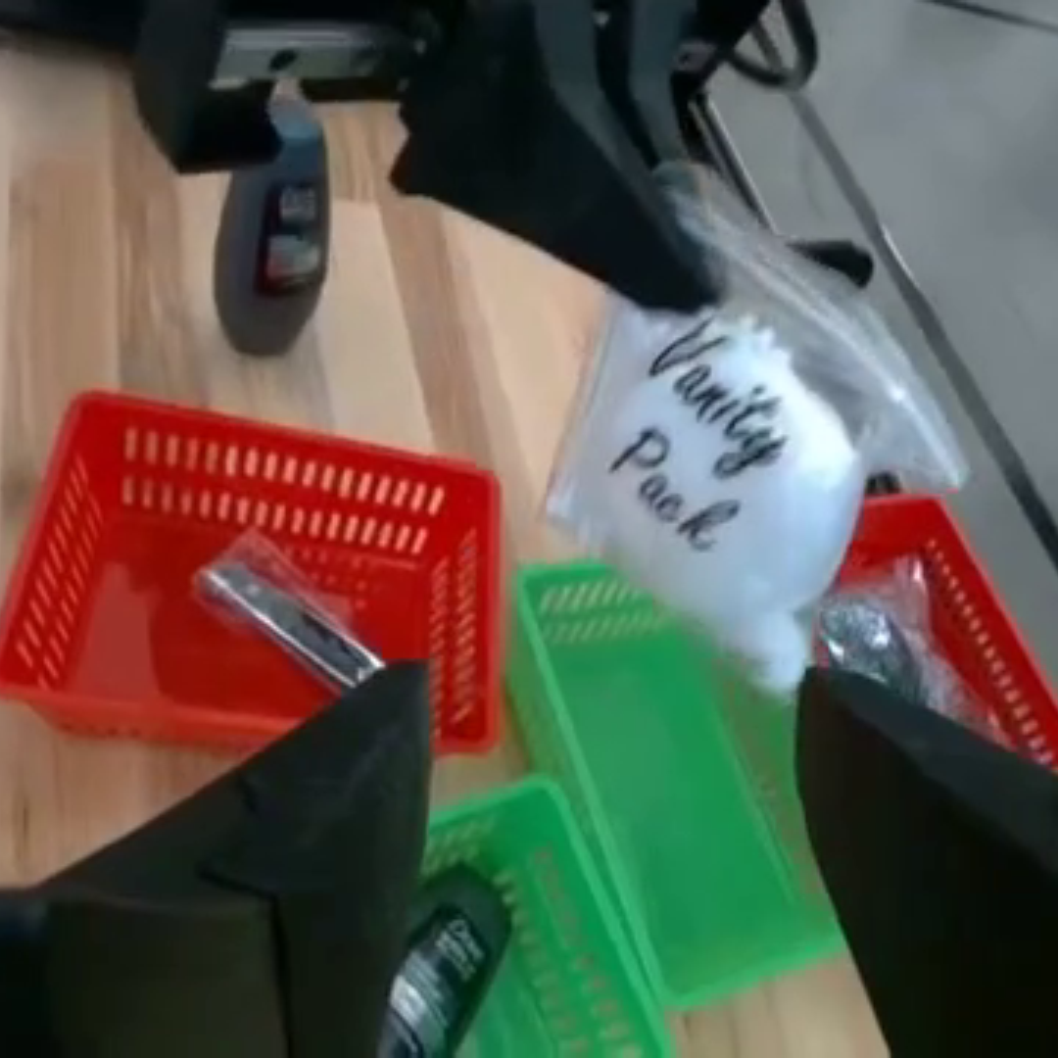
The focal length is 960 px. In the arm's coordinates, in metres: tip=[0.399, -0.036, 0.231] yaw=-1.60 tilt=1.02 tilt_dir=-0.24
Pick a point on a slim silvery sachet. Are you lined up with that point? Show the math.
Slim silvery sachet: at (280, 615)
Where the gripper would land if it went straight down: (304, 1023)
Offset right in the picture ≈ -0.029 m
Offset up in the picture ≈ 0.133 m
Picture right, in the arm's axes = (cos(yaw), sin(yaw)) = (cos(-1.60), sin(-1.60)) = (-0.029, -1.000)
Picture up, in the arm's axes = (-sin(yaw), cos(yaw)) = (1.000, -0.029)
Move = offset right · picture right + offset up · picture up = -0.029 · (-0.029, -1.000) + 0.133 · (1.000, -0.029) = (0.134, 0.025) m
Goal = tip + move = (0.399, -0.036) + (0.134, 0.025) = (0.533, -0.011) m
Distance to move = √(0.134² + 0.025²) = 0.136 m
Lined up (within 0.02 m)? 0.136 ≥ 0.02, so no
